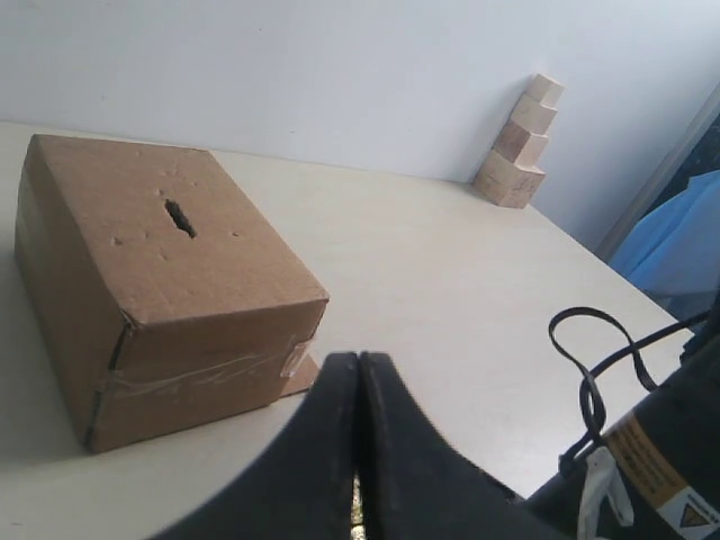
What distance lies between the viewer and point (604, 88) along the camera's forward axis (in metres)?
1.095

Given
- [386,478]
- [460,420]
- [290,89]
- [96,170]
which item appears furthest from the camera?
[290,89]

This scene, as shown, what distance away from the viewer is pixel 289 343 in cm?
36.3

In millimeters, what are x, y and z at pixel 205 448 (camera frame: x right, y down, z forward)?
(-97, 129, 354)

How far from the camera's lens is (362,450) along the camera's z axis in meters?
0.097

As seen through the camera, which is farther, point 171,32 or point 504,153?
point 504,153

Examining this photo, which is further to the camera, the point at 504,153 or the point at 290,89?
the point at 504,153

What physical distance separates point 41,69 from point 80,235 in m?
0.353

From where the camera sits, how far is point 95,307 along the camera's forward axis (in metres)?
0.295

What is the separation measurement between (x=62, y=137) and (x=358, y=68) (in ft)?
1.519

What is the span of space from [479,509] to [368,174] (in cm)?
82.7

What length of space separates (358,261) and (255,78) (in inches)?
10.62

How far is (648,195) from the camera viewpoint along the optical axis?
1493mm

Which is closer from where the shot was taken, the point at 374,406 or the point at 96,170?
the point at 374,406

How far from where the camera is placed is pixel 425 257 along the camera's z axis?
28.25 inches

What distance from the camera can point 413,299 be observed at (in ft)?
2.010

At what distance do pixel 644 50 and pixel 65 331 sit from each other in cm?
112.3

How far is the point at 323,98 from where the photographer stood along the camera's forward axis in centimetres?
76.9

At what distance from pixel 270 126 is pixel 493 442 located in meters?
0.491

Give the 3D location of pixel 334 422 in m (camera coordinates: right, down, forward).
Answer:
(-0.004, 0.028, 0.086)

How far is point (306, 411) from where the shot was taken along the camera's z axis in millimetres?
89

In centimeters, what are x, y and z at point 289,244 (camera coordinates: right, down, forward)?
(-7.5, 0.0, 60.5)

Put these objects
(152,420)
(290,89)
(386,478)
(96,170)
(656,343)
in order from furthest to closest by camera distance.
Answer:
(656,343), (290,89), (96,170), (152,420), (386,478)
